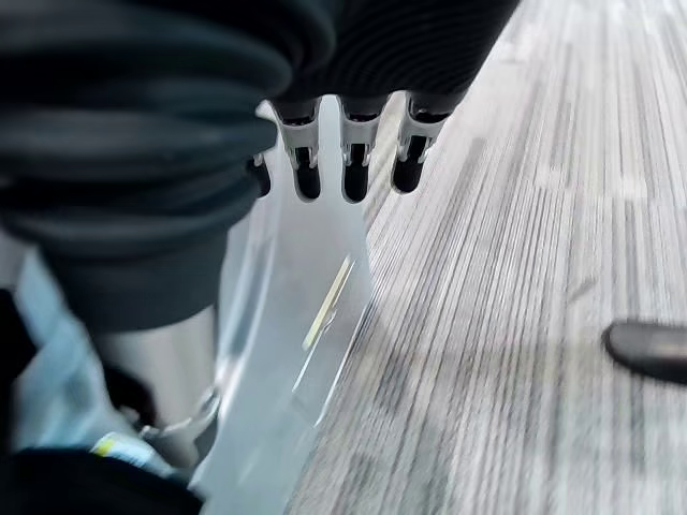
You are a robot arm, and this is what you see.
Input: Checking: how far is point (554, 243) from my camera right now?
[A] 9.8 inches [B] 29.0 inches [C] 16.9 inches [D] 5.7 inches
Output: C
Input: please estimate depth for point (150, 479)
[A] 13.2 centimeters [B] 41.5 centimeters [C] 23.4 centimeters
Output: A
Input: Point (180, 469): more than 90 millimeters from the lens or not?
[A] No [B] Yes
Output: B
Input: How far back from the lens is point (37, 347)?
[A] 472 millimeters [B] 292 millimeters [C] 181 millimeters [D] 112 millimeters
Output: D
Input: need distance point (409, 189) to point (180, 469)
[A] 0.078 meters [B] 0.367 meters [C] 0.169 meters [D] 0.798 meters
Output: C
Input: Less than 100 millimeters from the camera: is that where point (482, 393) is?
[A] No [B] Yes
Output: A
